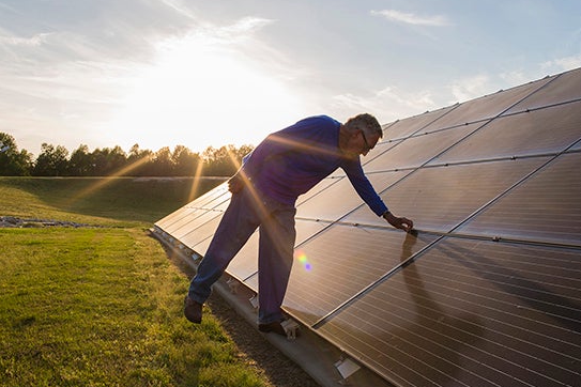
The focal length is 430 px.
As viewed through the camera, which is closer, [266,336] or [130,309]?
[266,336]

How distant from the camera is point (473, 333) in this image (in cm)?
298

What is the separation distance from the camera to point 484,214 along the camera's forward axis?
450cm

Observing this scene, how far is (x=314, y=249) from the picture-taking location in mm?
5888

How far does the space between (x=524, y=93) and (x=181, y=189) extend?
53408 millimetres

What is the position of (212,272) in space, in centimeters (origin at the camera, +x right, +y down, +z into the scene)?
(-87, 88, 471)

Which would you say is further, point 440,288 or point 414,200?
point 414,200

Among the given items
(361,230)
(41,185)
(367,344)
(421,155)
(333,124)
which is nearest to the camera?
(367,344)

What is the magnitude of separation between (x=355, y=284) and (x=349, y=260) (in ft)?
2.05

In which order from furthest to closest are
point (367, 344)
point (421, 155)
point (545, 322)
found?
point (421, 155)
point (367, 344)
point (545, 322)

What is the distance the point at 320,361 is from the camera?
428 centimetres

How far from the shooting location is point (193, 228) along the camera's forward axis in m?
12.0

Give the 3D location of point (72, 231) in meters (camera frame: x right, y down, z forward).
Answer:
(-10.38, 1.81, 19.69)

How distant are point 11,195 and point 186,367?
46.3 metres

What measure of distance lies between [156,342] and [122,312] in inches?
60.3

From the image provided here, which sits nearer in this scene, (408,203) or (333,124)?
(333,124)

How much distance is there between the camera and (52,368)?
415 cm

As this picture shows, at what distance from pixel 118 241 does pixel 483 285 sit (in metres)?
14.4

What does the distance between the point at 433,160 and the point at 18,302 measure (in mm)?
7000

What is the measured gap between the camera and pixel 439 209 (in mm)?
5197

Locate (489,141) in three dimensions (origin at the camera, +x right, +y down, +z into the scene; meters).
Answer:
(2.89, -0.75, 6.45)

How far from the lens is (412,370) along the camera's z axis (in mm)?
2926

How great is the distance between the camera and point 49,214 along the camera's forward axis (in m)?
32.6
